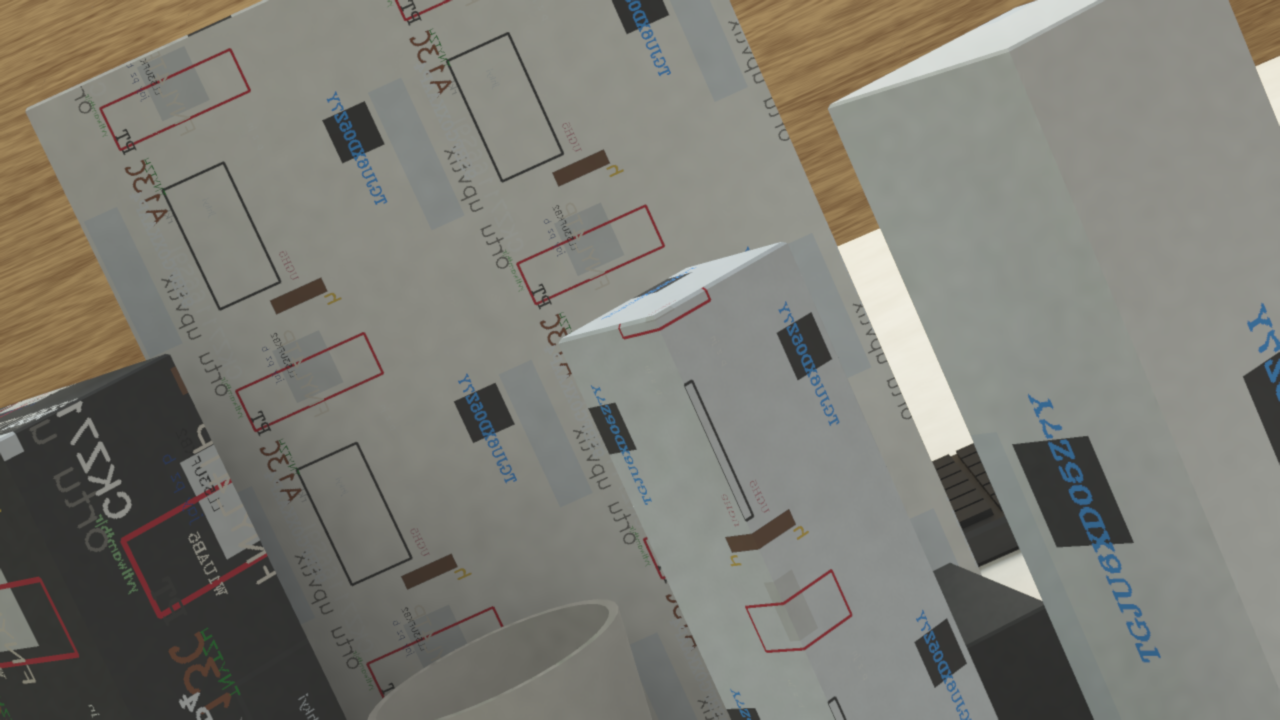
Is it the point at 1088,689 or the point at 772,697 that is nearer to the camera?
the point at 772,697

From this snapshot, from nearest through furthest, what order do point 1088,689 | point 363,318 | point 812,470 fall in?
point 812,470 → point 1088,689 → point 363,318

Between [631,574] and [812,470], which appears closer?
[812,470]

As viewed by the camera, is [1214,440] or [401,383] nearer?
[1214,440]

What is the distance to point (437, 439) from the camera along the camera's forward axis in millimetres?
803

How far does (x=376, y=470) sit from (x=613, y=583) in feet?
0.27

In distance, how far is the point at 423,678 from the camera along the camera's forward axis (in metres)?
0.79

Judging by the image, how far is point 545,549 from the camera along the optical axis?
809 mm

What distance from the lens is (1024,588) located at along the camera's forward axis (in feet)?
2.98

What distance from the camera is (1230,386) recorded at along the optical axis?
0.61 m

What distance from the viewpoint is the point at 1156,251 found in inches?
23.86

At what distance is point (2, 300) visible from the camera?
3.59 metres

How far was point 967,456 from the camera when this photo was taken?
1.06 metres

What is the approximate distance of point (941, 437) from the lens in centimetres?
118.4

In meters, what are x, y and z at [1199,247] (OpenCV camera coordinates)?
(0.134, -0.027, 0.613)

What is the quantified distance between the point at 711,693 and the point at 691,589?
0.24 meters

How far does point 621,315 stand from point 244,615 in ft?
0.72

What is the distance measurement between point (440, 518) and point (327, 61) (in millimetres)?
146

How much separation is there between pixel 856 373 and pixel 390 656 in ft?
0.56

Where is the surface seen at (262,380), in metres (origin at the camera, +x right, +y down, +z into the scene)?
(-0.117, 0.006, 0.798)

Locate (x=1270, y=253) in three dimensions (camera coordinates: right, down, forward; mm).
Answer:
(154, -26, 625)

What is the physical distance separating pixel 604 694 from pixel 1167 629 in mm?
174

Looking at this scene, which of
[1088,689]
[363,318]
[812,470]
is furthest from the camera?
[363,318]
